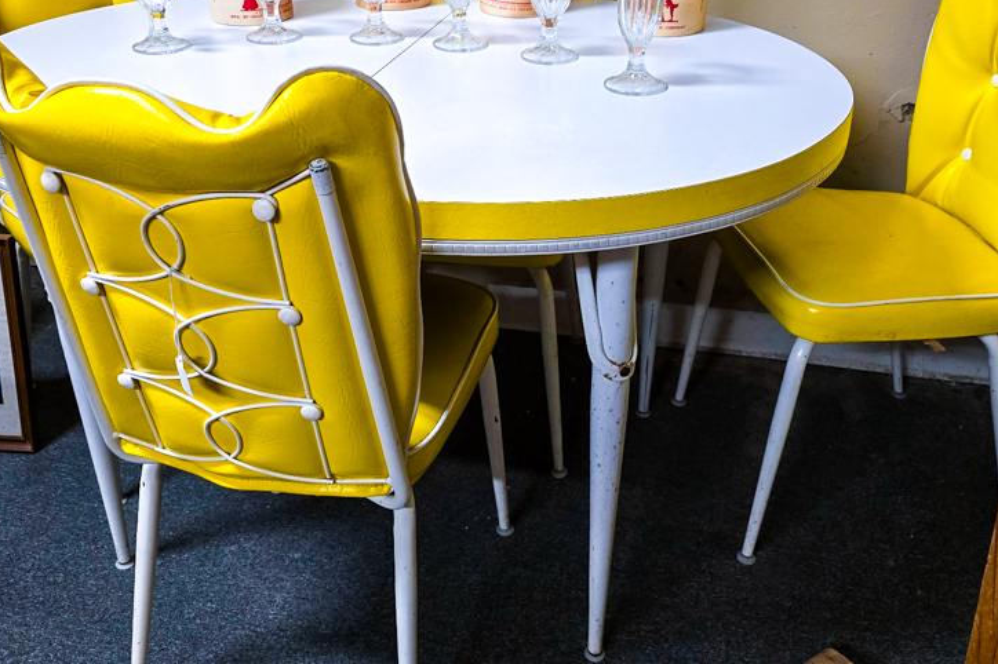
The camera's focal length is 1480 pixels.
Input: Please tell me the depth of the yellow chair seat near (873, 269) as seen from the camera. Give it in cm. Roughly is fine. Leave out the unit.
Output: 199
Input: If I'm looking through this camera, how far away is the scrollwork chair backrest near (229, 270)? Give it in cm. Roughly is fine. Leave out the unit.
Output: 147
Input: quick check: the metal loop decoration near (192, 323) or the glass goblet near (638, 17) closer to cam?
Output: metal loop decoration
Input: What distance separates the surface at (361, 482) from the camera? Give it in cm. Roughly is fine. Leave out the unit.
Output: 164
Input: Please give distance of the metal loop decoration near (192, 323) from the scrollwork chair backrest near (229, 270). Give it in cm. Roughly is fine. Leave out the unit.
Output: 9
